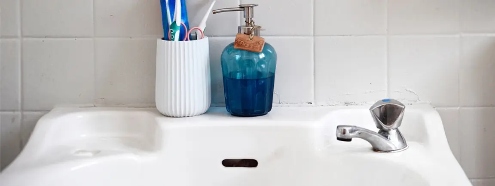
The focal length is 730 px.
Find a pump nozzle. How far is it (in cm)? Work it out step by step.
Location: (246, 16)
Edges: (220, 8), (259, 29)
Span in the image = √((259 - 220)² + (29 - 8)²) = 44 px
Actual span ≈ 6.8 cm
Distance = focal length × actual span / span in the image = 730 × 6.8 / 44 = 112.8 cm
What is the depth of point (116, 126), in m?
1.186
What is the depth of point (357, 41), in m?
1.192
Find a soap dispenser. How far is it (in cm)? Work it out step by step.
Location: (248, 68)
Edges: (244, 4), (250, 116)
Span in the image = √((250 - 244)² + (116 - 4)²) = 112 px
Actual span ≈ 17.4 cm
Distance = focal length × actual span / span in the image = 730 × 17.4 / 112 = 113.4 cm
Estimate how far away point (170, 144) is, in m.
1.108
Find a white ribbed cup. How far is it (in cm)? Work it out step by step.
Location: (182, 77)
Edges: (181, 116), (183, 41)
Span in the image = √((183 - 181)² + (116 - 41)²) = 75 px
Actual span ≈ 11.4 cm
Distance = focal length × actual span / span in the image = 730 × 11.4 / 75 = 111.0 cm
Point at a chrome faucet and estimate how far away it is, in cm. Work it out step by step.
Location: (385, 124)
Edges: (337, 139), (401, 121)
Span in the image = √((401 - 337)² + (139 - 121)²) = 66 px
Actual span ≈ 9.8 cm
Distance = focal length × actual span / span in the image = 730 × 9.8 / 66 = 108.4 cm
